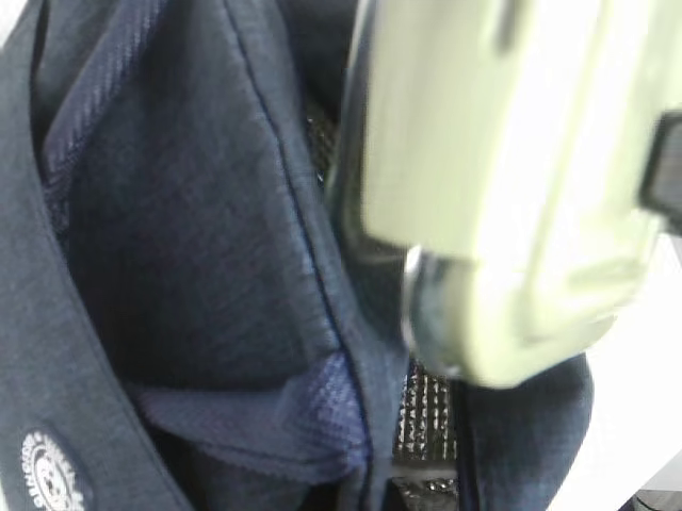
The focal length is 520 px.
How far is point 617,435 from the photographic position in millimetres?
460

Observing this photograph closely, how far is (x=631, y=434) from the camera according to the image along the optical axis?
470 millimetres

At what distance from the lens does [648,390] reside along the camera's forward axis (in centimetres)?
50.5

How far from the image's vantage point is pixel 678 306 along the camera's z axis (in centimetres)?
58.7

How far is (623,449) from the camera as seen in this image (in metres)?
0.457

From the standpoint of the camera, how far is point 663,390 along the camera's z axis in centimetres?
52.1

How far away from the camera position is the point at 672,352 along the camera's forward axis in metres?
0.550

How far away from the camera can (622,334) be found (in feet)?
1.689
